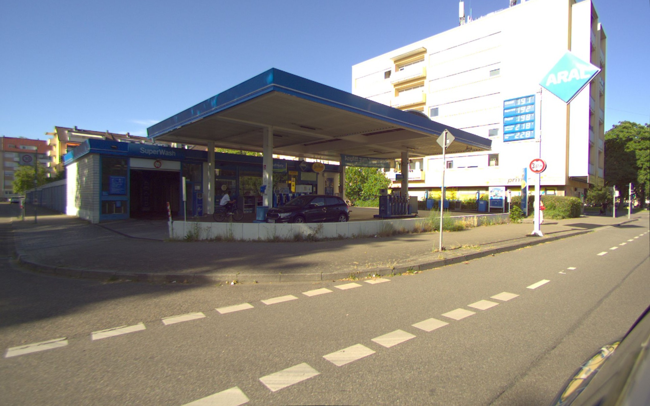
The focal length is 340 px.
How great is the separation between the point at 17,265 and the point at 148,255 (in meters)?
3.05

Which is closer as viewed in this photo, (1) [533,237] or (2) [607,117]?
(1) [533,237]

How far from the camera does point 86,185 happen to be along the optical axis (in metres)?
18.4

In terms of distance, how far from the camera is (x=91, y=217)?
17450 millimetres

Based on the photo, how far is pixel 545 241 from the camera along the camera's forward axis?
40.7ft

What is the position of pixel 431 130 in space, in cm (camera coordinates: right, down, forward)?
(563, -336, 1705)

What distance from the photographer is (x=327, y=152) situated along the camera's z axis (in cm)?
2657

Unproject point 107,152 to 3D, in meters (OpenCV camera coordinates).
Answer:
(-11.06, -2.32, 17.40)

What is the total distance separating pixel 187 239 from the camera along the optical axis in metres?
10.8

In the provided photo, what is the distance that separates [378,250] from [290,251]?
228 cm

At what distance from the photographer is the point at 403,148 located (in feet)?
77.6

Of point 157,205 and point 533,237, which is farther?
point 157,205

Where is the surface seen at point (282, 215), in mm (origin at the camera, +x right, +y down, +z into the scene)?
(-1512, 616, 13352)

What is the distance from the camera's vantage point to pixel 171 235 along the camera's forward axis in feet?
35.9

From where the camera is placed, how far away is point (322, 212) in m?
14.4

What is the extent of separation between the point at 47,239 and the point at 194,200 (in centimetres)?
912

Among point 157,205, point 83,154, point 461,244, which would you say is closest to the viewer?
point 461,244

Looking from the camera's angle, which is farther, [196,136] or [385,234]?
[196,136]

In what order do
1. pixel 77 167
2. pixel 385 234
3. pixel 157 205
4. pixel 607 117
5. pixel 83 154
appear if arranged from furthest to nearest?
pixel 607 117, pixel 157 205, pixel 77 167, pixel 83 154, pixel 385 234

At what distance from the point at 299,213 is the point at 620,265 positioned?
9946mm

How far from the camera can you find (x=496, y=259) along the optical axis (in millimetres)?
8573

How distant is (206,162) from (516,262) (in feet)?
59.1

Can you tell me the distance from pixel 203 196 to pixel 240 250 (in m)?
13.7
